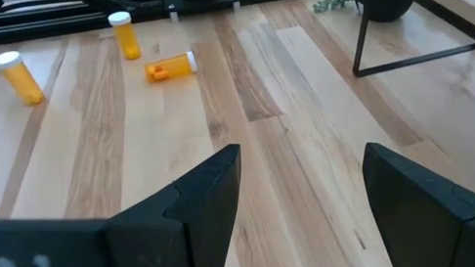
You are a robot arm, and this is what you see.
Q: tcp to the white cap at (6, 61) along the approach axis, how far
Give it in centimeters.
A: 24.1 centimeters
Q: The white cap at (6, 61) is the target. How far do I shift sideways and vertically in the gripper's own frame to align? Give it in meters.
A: 0.304 meters to the left; 0.021 meters down
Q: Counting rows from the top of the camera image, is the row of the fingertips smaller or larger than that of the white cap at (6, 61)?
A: larger
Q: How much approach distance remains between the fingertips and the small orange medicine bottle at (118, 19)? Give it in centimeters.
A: 33.0 centimeters
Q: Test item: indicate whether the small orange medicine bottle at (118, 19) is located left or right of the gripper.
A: left
